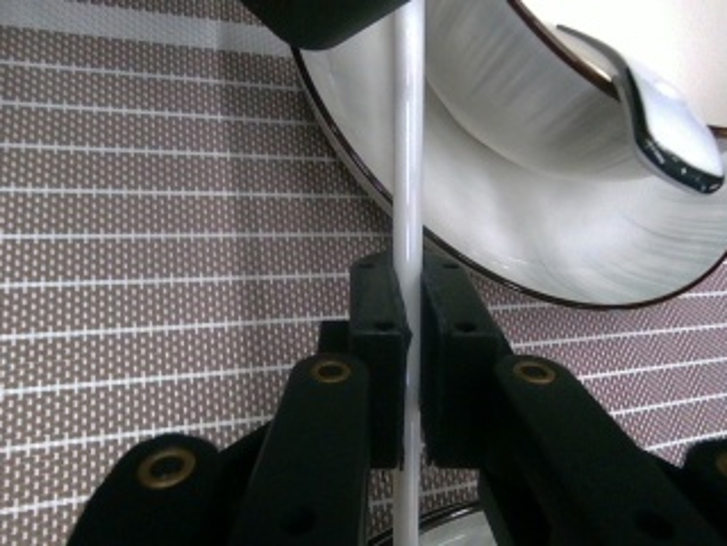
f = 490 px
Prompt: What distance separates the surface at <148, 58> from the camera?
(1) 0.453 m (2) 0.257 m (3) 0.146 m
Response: (3)

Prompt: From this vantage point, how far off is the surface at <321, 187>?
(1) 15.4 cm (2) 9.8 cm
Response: (1)

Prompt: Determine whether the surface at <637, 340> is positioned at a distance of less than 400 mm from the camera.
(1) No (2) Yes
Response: (2)

